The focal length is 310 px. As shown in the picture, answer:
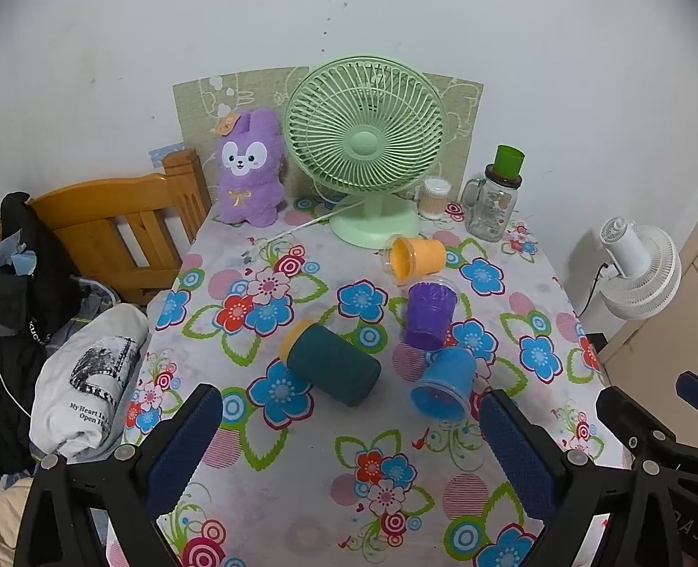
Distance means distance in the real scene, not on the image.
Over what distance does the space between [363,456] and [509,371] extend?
23.4 centimetres

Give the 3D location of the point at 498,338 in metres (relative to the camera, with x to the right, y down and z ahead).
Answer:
(0.224, 0.080, 0.422)

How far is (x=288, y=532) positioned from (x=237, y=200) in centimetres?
53.5

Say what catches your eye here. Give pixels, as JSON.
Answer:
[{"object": "white wall", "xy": [396, 21]}]

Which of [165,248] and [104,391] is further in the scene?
[165,248]

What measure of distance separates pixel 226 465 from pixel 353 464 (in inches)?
5.79

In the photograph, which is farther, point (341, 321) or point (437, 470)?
point (341, 321)

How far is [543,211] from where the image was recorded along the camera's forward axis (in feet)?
2.26

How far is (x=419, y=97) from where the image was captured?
323 millimetres

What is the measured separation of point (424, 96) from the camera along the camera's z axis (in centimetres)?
32.5

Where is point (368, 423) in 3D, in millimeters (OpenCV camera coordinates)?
(24, 165, 340)

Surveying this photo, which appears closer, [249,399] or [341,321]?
[249,399]

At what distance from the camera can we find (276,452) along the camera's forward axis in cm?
31.1

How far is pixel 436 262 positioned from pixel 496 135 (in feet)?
1.13

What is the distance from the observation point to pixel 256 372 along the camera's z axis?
38.2 centimetres

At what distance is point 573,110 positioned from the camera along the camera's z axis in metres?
0.48

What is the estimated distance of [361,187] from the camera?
0.45 m

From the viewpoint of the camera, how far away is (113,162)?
0.54 metres
